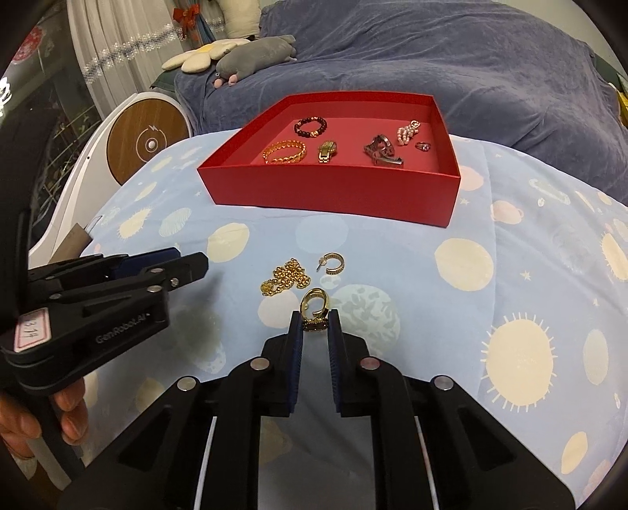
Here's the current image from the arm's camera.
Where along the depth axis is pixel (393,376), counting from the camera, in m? Estimated at 0.068 m.
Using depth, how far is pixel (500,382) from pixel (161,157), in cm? It's about 64.9 cm.
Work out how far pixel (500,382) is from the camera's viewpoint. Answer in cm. Close to 9.8 cm.
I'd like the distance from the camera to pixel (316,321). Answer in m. Around 0.149 m.
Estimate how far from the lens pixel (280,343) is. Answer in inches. Looks like 3.6 in.
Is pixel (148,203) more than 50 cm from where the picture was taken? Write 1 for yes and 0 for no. 0
